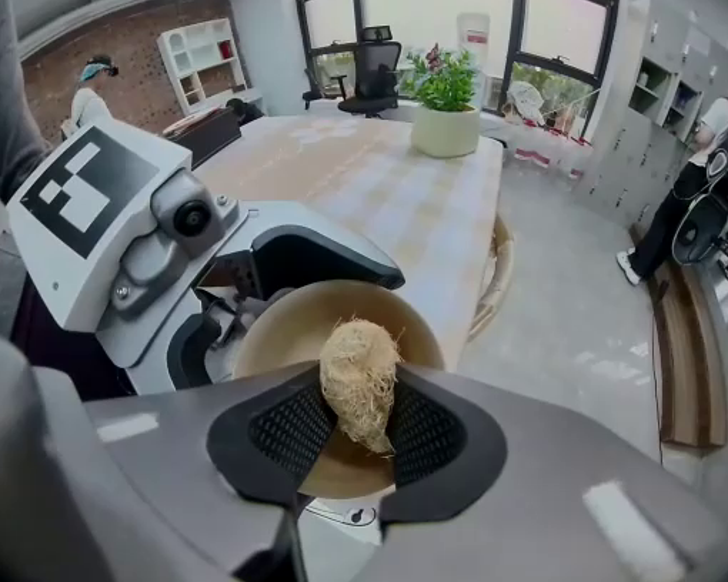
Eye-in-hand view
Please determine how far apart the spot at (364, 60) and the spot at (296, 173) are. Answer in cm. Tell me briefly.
About 226.1 centimeters.
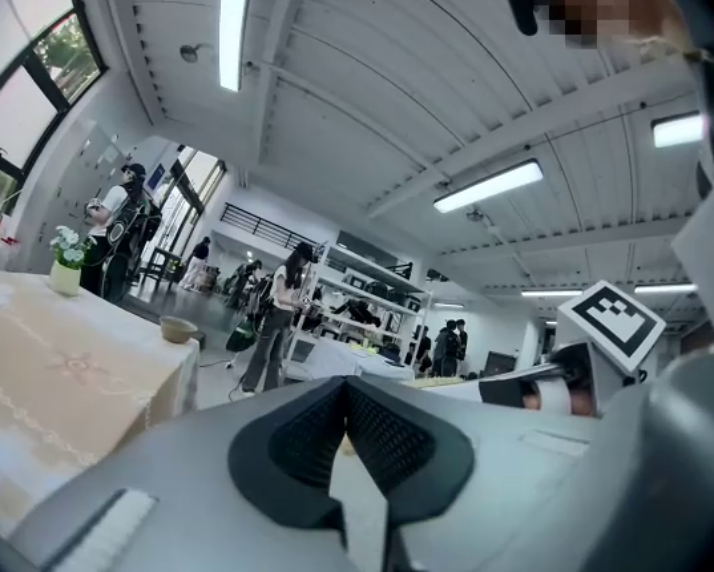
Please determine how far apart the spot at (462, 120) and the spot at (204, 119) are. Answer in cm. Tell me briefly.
About 319.6 centimeters.
